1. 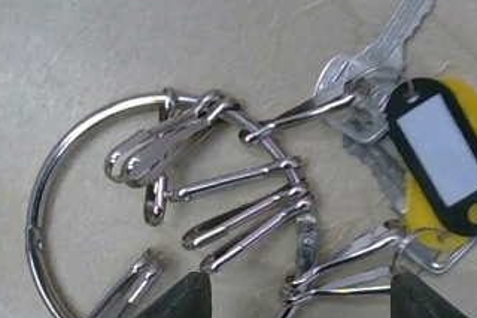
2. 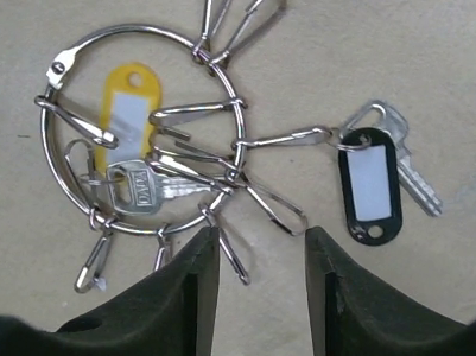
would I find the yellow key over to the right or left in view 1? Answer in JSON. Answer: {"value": "right"}
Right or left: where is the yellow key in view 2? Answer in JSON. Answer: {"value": "left"}
